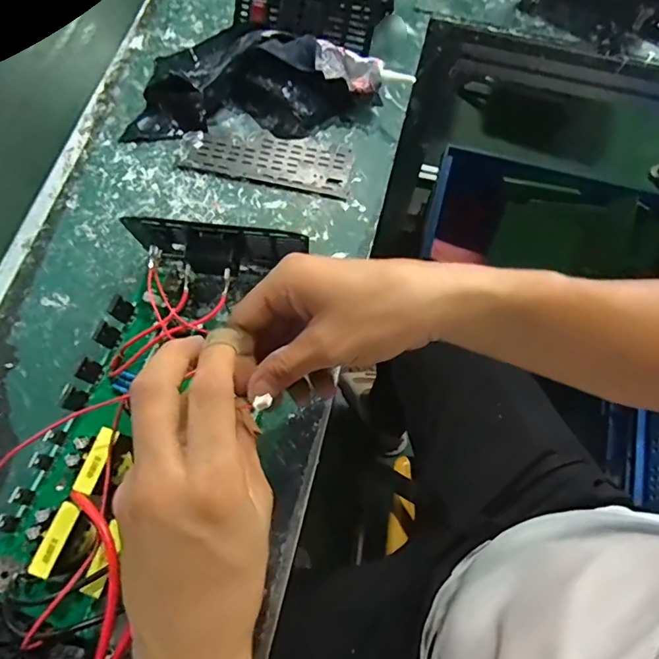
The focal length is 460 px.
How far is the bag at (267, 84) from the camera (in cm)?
42.3
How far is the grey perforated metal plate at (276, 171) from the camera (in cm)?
41.8
